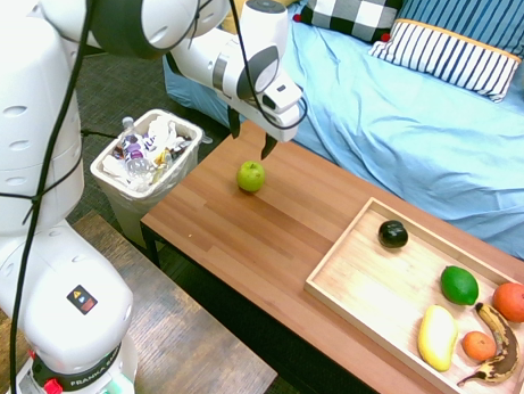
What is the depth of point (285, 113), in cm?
84.2
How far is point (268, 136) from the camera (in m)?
0.926
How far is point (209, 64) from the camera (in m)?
0.741
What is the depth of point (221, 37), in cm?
74.9
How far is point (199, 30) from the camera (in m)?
0.549
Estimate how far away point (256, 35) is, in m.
0.734
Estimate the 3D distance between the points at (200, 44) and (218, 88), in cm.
7.8
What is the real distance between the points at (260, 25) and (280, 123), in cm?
20.4
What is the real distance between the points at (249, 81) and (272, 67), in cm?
5.5
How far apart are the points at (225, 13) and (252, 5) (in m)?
0.231
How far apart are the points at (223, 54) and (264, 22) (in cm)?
8.7
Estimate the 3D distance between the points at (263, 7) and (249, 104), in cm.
21.9
